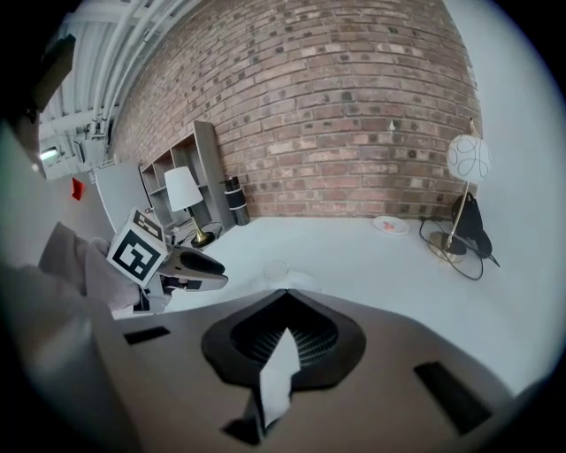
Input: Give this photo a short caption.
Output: Gripper's view of a white tabletop
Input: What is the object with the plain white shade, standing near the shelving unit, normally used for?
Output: It is a lamp, used to light up the area around it.
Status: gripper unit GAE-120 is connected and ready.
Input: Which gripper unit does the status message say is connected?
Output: GAE-120
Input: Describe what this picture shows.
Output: A wide-angle view from a gripper looks across a white table with lamps and a plate, in front of a brick wall.
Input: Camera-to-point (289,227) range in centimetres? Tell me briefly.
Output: Somewhere near 60.5 centimeters.
